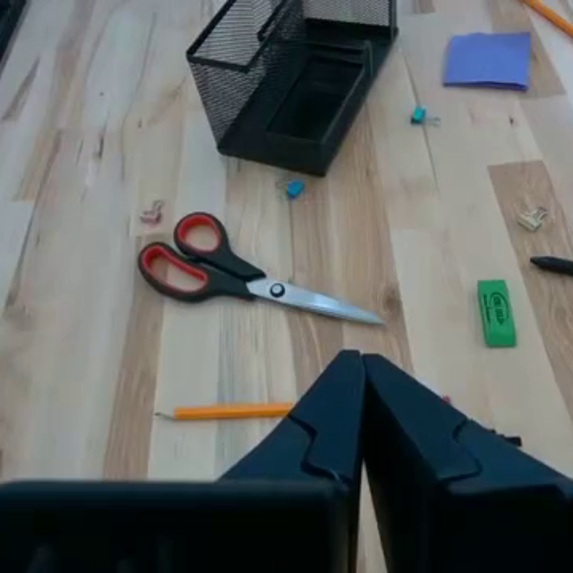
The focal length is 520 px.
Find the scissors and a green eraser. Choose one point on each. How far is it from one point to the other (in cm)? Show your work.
Scissors: at (229, 277), depth: about 38.8 cm
Green eraser: at (492, 288), depth: about 36.0 cm
Gap in the image plane: about 18.8 cm
Depth gap = 38.8 - 36.0 = 2.8 cm
Total distance = sqrt(gap in the image plane^2 + depth gap^2) = sqrt(18.8^2 + 2.8^2) = 19.0 cm
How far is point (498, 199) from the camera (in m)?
0.407
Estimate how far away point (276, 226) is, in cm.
41.6
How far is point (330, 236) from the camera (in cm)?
40.5
